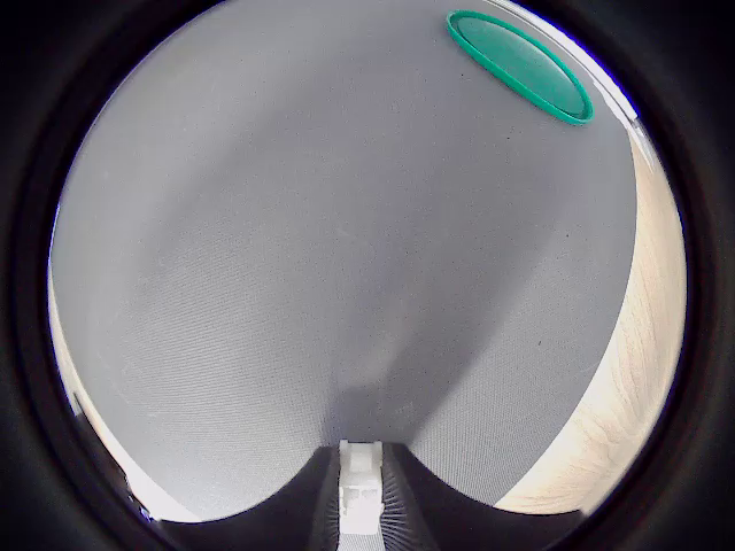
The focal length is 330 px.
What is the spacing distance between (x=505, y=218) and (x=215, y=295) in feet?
0.271

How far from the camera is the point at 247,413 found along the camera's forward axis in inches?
3.05

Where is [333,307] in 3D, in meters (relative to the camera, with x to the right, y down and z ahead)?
(-0.009, 0.005, 0.080)

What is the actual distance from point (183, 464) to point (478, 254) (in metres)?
0.125

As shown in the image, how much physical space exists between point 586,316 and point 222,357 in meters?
0.116

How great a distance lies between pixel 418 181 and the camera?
0.081m

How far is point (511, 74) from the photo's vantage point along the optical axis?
8.4 cm

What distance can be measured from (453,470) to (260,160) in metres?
0.109

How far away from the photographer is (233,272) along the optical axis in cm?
7.8

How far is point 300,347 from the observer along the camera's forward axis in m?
0.079

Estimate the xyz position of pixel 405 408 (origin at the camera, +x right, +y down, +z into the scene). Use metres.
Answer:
(0.009, 0.033, 0.081)

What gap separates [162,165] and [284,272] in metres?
0.062

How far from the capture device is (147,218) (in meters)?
0.075

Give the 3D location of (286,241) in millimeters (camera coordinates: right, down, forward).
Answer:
(-21, -11, 79)

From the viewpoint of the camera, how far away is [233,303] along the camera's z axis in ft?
0.255

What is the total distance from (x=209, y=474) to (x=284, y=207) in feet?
0.310

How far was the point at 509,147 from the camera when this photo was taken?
8.4cm

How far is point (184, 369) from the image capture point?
3.00 inches
